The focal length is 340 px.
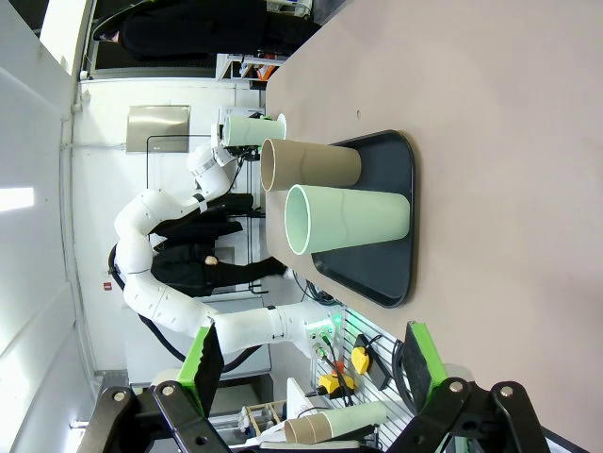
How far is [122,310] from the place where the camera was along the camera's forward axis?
3785 millimetres

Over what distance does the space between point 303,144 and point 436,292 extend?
29.8 centimetres

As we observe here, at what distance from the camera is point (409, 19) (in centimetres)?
41.0

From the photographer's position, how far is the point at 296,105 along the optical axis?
0.833 meters

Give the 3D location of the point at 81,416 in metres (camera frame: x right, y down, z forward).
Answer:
(-2.612, 2.100, 3.008)

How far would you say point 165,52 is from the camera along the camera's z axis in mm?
2004

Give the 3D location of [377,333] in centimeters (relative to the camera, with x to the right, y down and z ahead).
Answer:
(17.9, 23.6, 80.6)

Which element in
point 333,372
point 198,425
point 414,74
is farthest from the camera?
point 333,372

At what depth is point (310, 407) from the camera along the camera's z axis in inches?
43.07

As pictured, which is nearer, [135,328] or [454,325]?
[454,325]

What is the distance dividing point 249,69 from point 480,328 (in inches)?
133.65

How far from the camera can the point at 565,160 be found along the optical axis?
0.239m

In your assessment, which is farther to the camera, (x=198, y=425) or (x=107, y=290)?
(x=107, y=290)

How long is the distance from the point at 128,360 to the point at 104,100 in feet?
10.830

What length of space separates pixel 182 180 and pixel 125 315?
1.840 metres

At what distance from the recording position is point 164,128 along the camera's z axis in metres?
3.823

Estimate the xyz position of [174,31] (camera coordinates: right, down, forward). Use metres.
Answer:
(-0.841, -1.333, 1.833)

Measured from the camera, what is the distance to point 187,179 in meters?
4.029

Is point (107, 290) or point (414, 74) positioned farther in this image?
point (107, 290)

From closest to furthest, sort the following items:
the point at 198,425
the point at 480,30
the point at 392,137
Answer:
the point at 198,425
the point at 480,30
the point at 392,137

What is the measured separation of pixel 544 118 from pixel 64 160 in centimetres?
416.6

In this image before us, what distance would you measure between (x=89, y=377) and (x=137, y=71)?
3.916 m

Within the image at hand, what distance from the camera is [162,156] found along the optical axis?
3860 millimetres
